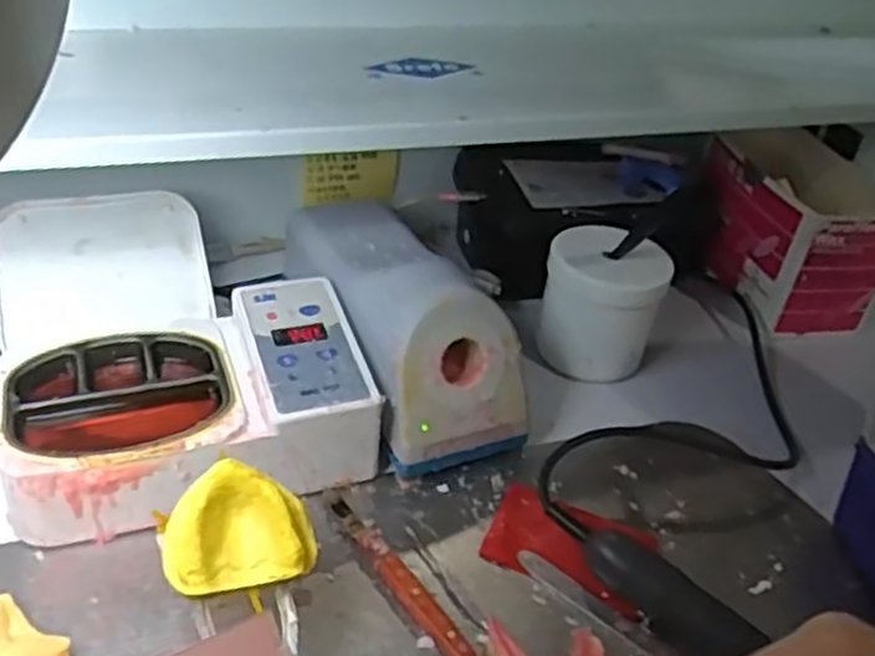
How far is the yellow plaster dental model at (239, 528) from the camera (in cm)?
35.3
